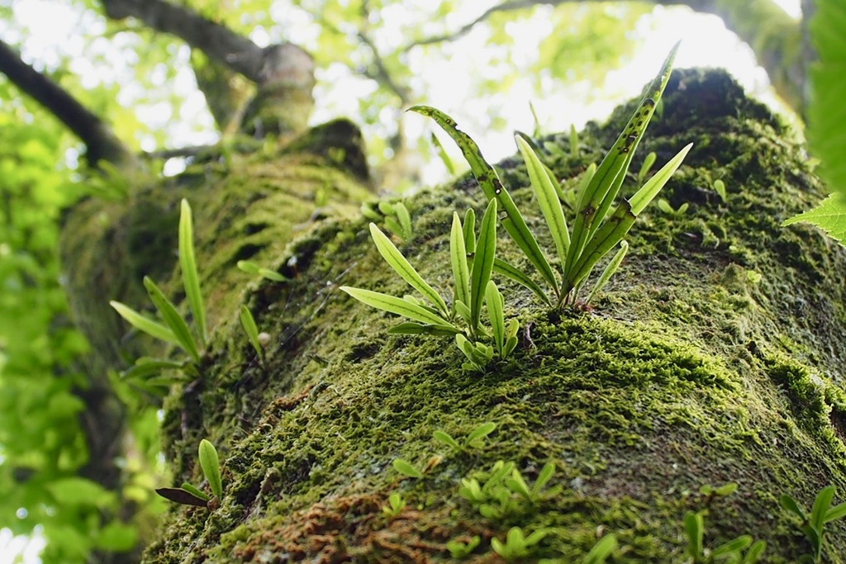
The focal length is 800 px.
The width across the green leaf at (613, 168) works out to 11 mm.
